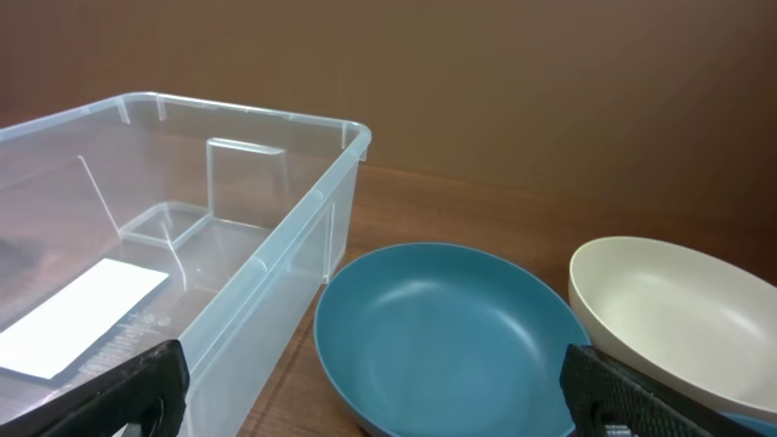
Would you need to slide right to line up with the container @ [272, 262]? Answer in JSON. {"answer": false}
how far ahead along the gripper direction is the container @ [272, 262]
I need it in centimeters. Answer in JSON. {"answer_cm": 9.7}
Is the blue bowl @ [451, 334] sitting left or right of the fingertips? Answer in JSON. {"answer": "right"}
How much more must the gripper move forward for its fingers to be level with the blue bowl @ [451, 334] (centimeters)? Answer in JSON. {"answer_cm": 19.4}
